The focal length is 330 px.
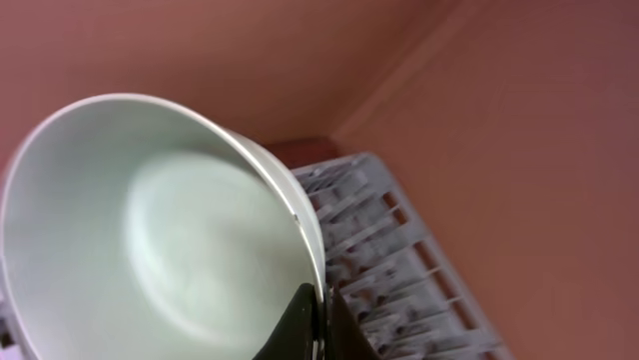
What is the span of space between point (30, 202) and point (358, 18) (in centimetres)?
37.2

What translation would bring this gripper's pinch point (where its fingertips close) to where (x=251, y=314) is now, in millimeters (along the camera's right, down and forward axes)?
(-29, 25, 48)

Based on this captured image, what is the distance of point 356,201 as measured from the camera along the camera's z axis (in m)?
0.542

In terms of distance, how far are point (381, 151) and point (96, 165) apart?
0.514 m

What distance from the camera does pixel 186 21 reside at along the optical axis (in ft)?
0.857

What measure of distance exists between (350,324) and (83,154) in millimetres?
114

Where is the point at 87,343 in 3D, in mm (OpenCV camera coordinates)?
(-90, 65, 126)

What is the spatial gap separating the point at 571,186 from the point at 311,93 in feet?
1.233

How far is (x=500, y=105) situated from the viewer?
46.3 cm

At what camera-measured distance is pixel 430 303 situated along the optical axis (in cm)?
50.2

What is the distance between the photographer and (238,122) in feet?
1.440

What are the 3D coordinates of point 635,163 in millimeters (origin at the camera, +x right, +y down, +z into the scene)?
(382, -18, 385)

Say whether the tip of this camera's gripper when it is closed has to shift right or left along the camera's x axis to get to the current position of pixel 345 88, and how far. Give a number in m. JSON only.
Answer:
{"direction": "right", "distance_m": 0.048}

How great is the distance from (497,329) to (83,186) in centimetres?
57.8

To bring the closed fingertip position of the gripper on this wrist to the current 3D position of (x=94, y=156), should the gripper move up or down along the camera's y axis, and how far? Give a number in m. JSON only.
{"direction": "up", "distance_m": 0.043}

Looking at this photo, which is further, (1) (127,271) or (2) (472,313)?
(2) (472,313)

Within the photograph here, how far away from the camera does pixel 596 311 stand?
0.427 meters

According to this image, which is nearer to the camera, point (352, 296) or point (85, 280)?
point (85, 280)

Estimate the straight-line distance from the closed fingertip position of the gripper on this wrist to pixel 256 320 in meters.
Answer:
0.061

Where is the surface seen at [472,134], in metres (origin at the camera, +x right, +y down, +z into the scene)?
(0.238, -0.068, 0.492)

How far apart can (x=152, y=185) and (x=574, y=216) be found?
0.506m

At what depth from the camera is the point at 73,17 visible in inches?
8.32

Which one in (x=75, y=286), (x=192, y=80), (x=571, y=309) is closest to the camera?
(x=75, y=286)

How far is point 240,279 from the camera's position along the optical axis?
0.144 metres

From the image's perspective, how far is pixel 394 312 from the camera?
49.0 cm

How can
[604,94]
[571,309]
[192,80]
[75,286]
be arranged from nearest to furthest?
[75,286] → [192,80] → [604,94] → [571,309]

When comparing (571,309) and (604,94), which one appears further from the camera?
(571,309)
